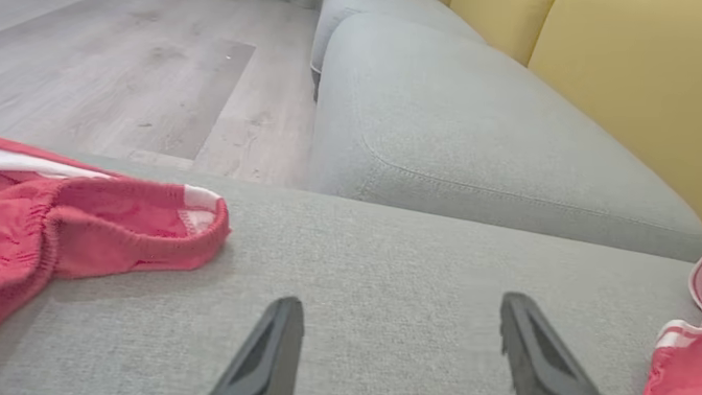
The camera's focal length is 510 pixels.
Which object lies further away from the lens, pixel column 555, row 116 or pixel column 179, row 349?
A: pixel column 555, row 116
B: pixel column 179, row 349
Answer:
A
I want to know how far pixel column 602, row 324 is from the camera.
A: 86.1 cm
B: 52.2 cm
C: 141.9 cm
D: 31.6 cm
Answer:
D
What distance separates pixel column 138, row 347 from the camera?
A: 22.9 cm
B: 49.3 cm
C: 10.6 cm
Answer:
A
Tell me the distance from the viewpoint to pixel column 699, row 103.
A: 151.3 cm
B: 265.2 cm
C: 86.3 cm
D: 49.2 cm
Answer:
C
Please tell me the depth of pixel column 560, row 143 as seen from the camera.
A: 35.0 cm
B: 51.8 cm
C: 76.7 cm
D: 23.6 cm
Answer:
C
